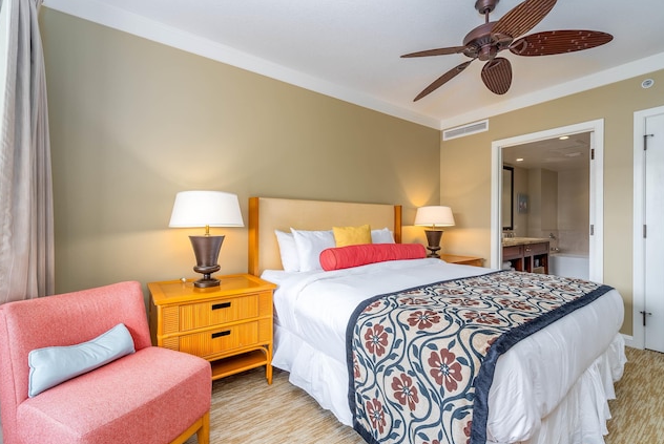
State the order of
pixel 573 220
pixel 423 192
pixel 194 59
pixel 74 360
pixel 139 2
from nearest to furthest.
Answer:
1. pixel 74 360
2. pixel 139 2
3. pixel 194 59
4. pixel 423 192
5. pixel 573 220

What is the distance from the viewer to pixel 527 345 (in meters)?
1.17

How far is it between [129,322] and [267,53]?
95.2 inches

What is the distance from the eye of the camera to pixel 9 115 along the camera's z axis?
142cm

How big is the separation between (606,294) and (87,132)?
11.8ft

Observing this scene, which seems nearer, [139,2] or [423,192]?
[139,2]

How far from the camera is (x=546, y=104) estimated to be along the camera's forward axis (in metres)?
3.42

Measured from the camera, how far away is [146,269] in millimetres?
2279

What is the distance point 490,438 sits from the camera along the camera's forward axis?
1.08m

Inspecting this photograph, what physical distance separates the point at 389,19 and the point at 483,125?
238cm

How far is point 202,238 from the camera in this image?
6.97ft

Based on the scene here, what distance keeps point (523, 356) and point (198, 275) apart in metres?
2.33

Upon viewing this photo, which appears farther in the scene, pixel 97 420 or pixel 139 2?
pixel 139 2

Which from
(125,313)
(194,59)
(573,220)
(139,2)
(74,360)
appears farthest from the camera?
(573,220)

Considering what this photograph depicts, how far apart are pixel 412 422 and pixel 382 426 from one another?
19cm

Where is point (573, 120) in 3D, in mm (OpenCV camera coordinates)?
(2594, -1097, 3230)

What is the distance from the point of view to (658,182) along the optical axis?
2755mm

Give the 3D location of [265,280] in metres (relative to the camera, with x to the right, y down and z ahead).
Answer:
(-0.55, 0.48, 2.43)

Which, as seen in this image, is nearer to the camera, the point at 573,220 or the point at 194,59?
the point at 194,59

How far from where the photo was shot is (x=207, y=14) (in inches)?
87.1

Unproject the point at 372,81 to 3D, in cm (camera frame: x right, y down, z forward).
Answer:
(44, -152, 324)

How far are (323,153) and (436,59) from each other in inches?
55.1

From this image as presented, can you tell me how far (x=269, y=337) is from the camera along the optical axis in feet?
7.20
